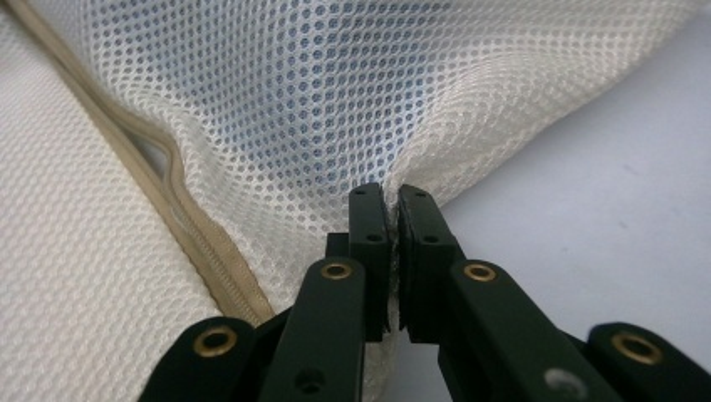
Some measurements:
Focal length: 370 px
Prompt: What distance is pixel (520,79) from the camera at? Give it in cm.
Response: Looks like 11.7 cm.

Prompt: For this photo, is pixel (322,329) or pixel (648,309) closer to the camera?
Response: The closer one is pixel (322,329).

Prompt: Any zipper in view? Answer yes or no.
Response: Yes

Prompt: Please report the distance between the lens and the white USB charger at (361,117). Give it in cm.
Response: I can't find the white USB charger in this picture.

